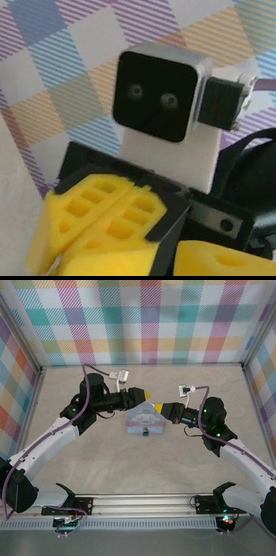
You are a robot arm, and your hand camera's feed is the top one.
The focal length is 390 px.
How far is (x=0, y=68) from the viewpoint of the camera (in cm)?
72.0

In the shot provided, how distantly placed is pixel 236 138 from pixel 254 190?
45.2 cm

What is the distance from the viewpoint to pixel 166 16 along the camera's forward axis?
656mm

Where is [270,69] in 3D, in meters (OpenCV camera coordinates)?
(0.207, -0.111, 0.664)

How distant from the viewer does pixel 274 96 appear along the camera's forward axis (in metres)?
0.68

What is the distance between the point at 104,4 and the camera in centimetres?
66.2

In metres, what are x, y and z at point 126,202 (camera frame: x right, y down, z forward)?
(-0.005, 0.028, 0.171)

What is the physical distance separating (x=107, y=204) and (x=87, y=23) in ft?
1.85

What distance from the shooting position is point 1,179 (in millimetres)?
618

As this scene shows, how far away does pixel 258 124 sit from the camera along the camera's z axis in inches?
27.39

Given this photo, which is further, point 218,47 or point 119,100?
point 218,47

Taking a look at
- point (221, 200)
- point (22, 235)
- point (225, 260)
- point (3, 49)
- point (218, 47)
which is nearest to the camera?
point (225, 260)

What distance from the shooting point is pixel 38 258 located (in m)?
0.14

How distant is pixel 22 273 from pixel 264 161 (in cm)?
45.5

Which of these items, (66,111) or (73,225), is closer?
(73,225)

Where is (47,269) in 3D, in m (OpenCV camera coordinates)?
(-0.031, 0.046, 0.134)

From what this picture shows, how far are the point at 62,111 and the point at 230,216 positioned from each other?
569 mm

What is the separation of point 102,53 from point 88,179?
53.5 centimetres

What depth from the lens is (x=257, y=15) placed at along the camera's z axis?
641 mm

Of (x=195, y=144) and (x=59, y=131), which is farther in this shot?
(x=59, y=131)

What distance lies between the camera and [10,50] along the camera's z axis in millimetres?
707

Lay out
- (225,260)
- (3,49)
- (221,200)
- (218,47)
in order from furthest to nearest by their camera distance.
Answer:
(3,49) → (218,47) → (221,200) → (225,260)

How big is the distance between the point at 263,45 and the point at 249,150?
0.42 meters
